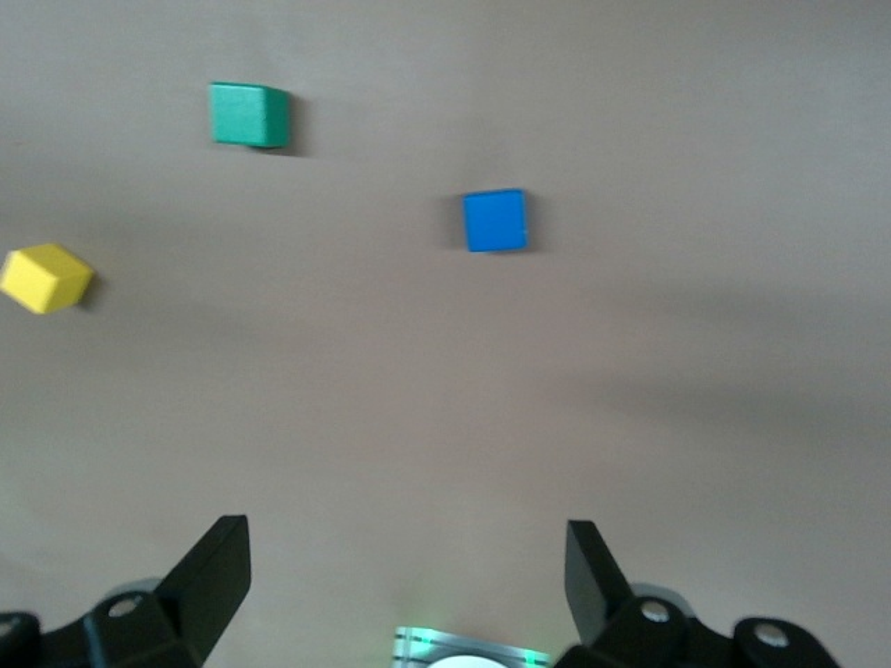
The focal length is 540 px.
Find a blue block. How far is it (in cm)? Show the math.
Pixel: (496, 212)
Opposite edges: (493, 190), (497, 251)
Apparent span = √((497 - 493)² + (251 - 190)²) = 61 px
Physical span ≈ 5.2 cm
Distance from the camera = focal length · physical span / apparent span = 540 · 5.2 / 61 = 46.0 cm
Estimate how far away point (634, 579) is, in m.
0.618
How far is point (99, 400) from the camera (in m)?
0.637
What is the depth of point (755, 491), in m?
0.562
